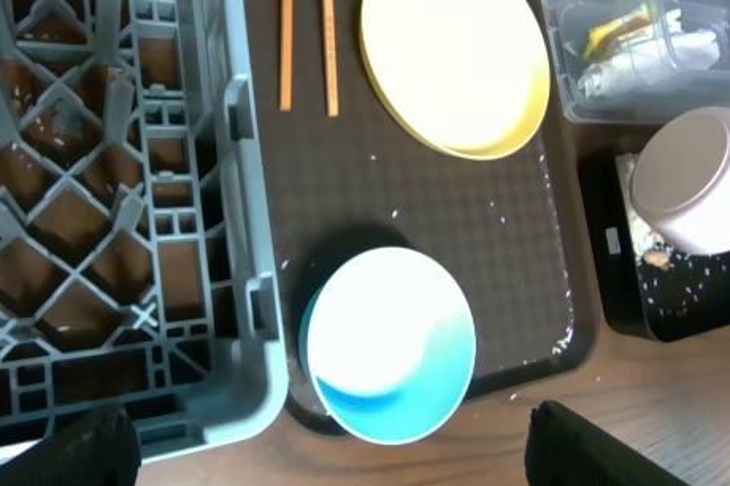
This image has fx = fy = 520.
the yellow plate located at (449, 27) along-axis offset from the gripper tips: 0.395m.
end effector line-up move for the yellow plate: 0.104m to the right; 0.049m up.
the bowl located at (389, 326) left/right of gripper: Right.
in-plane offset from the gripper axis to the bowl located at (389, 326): 0.046m to the right; 0.137m down.
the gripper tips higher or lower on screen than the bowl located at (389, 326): Lower.
